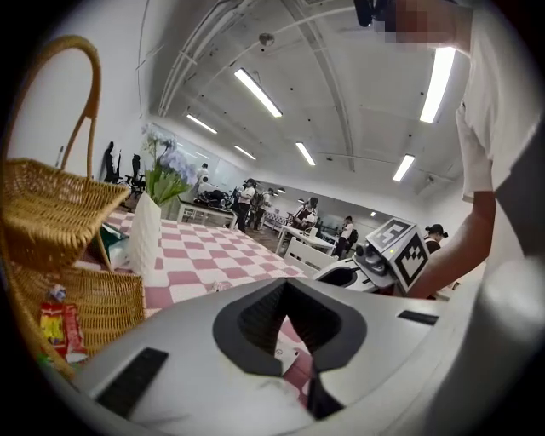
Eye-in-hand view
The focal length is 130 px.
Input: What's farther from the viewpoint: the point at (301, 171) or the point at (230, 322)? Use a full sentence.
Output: Of the point at (301, 171) and the point at (230, 322), the more remote from the camera is the point at (301, 171).
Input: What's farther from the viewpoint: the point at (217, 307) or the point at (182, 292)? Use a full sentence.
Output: Of the point at (217, 307) and the point at (182, 292), the more remote from the camera is the point at (182, 292).
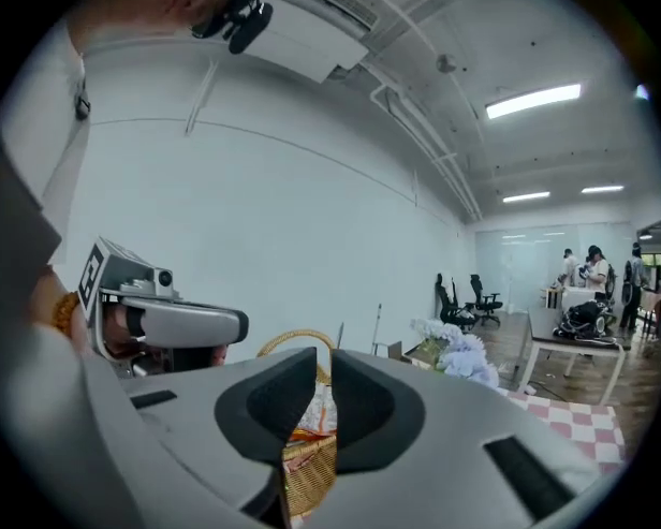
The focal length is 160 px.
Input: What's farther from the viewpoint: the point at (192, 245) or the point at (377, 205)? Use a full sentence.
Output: Of the point at (192, 245) and the point at (377, 205), the more remote from the camera is the point at (377, 205).
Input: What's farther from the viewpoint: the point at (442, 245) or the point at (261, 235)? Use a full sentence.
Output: Of the point at (442, 245) and the point at (261, 235), the more remote from the camera is the point at (442, 245).
